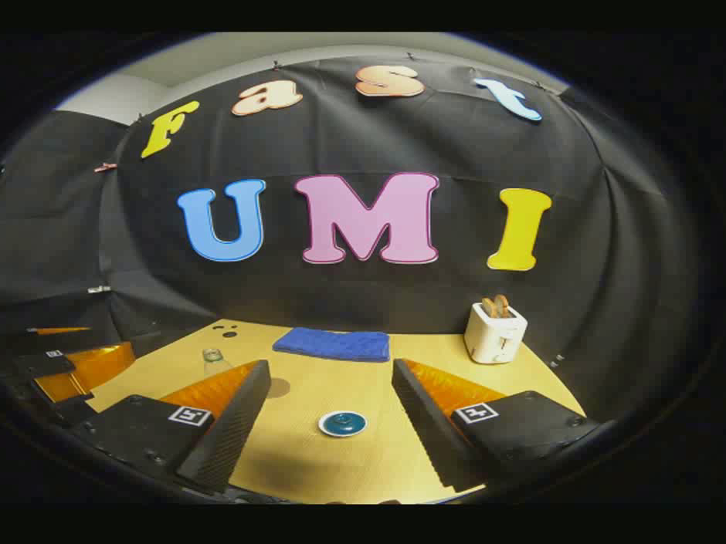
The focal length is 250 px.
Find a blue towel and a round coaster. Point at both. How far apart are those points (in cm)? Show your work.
Blue towel: at (356, 346), depth ≈ 74.2 cm
Round coaster: at (343, 424), depth ≈ 40.8 cm
Gap in the image plane ≈ 9.8 cm
Depth gap = 74.2 − 40.8 = 33.4 cm
Distance = √(gap in the image plane² + depth gap²) = √(9.8² + 33.4²) = 34.8 cm
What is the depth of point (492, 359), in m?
0.565
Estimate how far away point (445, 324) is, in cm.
75.9
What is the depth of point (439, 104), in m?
0.527
